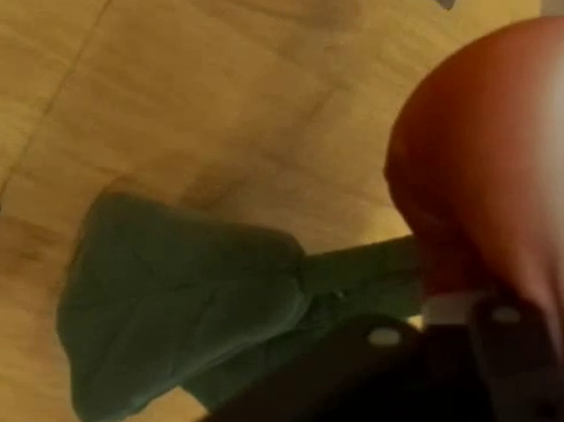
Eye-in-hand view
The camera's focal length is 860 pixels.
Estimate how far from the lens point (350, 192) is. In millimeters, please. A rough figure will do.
297 millimeters.
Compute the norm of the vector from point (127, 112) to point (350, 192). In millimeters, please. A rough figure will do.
83 millimeters.
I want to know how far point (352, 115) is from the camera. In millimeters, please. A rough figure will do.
285 millimeters.
